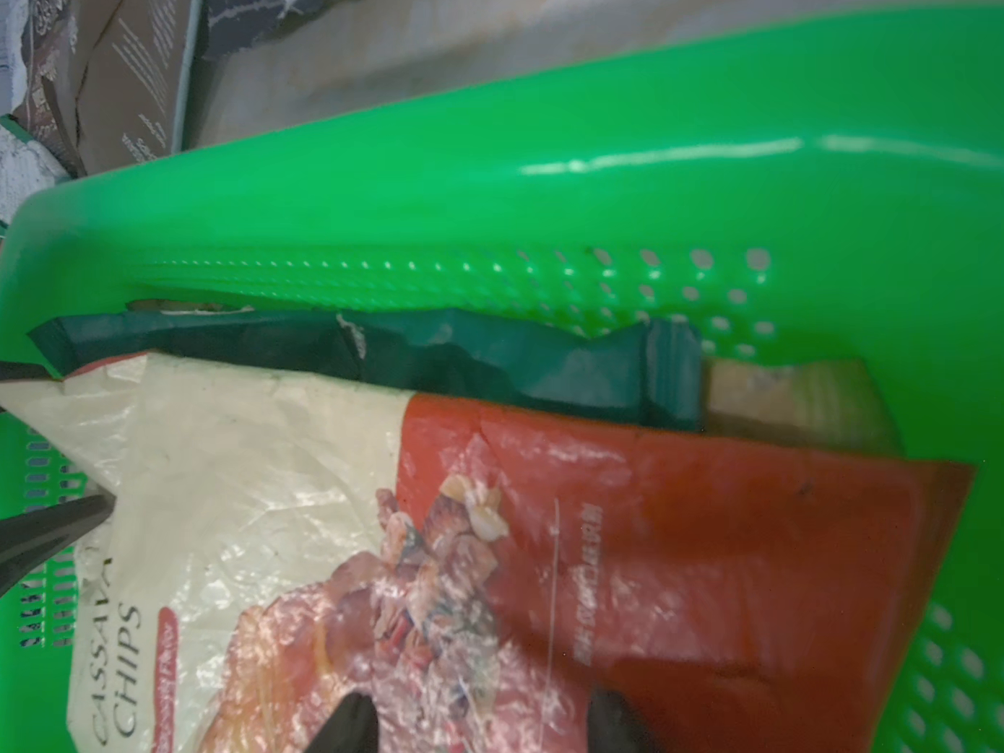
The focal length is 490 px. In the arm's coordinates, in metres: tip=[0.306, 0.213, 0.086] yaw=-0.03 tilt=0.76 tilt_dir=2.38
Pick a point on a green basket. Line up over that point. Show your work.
Green basket: at (899, 190)
Spot straight below the gripper: (501, 690)
Error right in the picture ≈ 0.062 m
Error up in the picture ≈ 0.075 m
Picture right, in the arm's axes = (cos(yaw), sin(yaw)) = (cos(-0.03), sin(-0.03)) = (1.000, -0.030)
Picture up, in the arm's axes = (-sin(yaw), cos(yaw)) = (0.030, 1.000)
Move = error right · picture right + error up · picture up = 0.062 · (1.000, -0.030) + 0.075 · (0.030, 1.000) = (0.064, 0.073) m
Target = tip + move = (0.306, 0.213) + (0.064, 0.073) = (0.370, 0.286) m
Distance to move = √(0.064² + 0.073²) = 0.097 m
Lined up before the move (within 0.02 m)? 0.097 ≥ 0.02, so no
